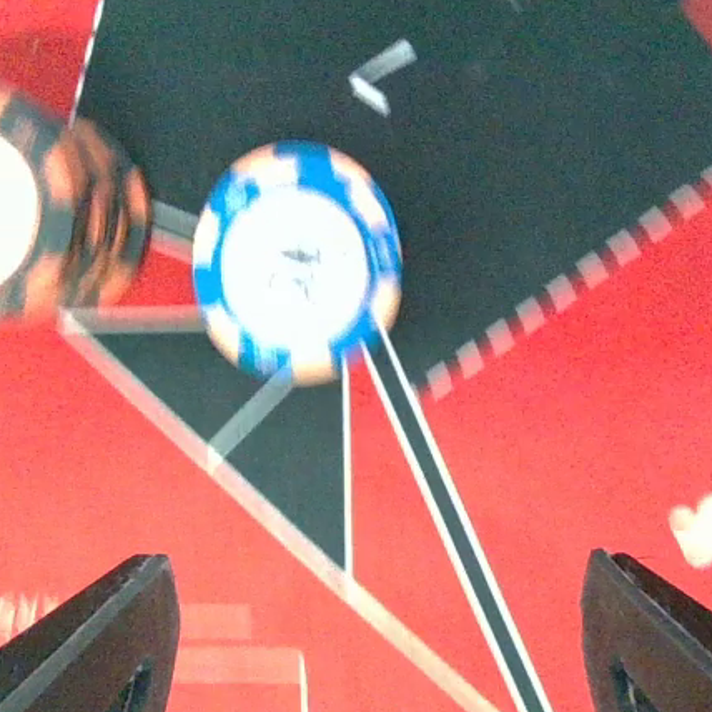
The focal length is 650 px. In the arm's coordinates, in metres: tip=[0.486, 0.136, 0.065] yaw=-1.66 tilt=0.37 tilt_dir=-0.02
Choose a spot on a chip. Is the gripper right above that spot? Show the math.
Chip: at (295, 240)
Spot straight below the gripper: (383, 506)
Error right in the image: about -0.016 m
Error up in the image: about 0.055 m
Image right, in the arm's axes = (cos(yaw), sin(yaw)) = (cos(-1.66), sin(-1.66)) = (-0.089, -0.996)
Image up, in the arm's axes = (-sin(yaw), cos(yaw)) = (0.996, -0.089)
Move = error right * image right + error up * image up = -0.016 * (-0.089, -0.996) + 0.055 * (0.996, -0.089) = (0.056, 0.011) m
Target = tip + move = (0.486, 0.136) + (0.056, 0.011) = (0.542, 0.147) m
Distance to move = sqrt(0.056^2 + 0.011^2) = 0.057 m
Lined up (within 0.02 m)? 0.057 >= 0.02, so no
